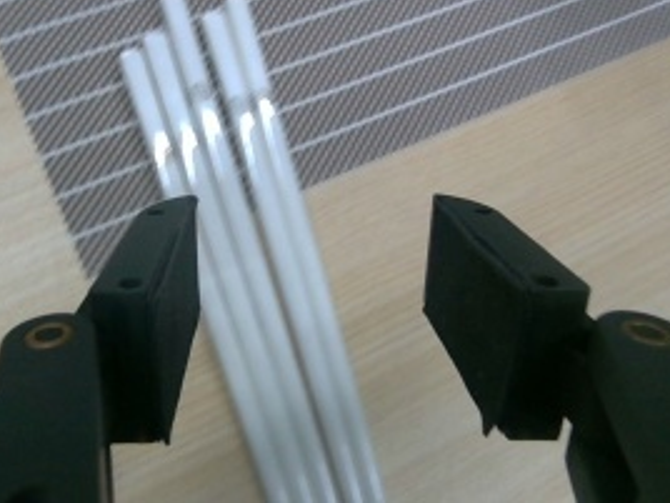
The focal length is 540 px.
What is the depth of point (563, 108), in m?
0.179
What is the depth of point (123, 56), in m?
0.158
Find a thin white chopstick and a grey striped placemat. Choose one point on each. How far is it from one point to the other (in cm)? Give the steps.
Thin white chopstick: at (236, 248), depth ~ 15.3 cm
Grey striped placemat: at (436, 8), depth ~ 18.0 cm
Offset in the image plane ~ 10.1 cm
Depth offset = 18.0 - 15.3 = 2.7 cm
Total distance = sqrt(offset in the image plane**2 + depth offset**2) = sqrt(10.1**2 + 2.7**2) = 10.5 cm
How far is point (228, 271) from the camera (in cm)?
15.1
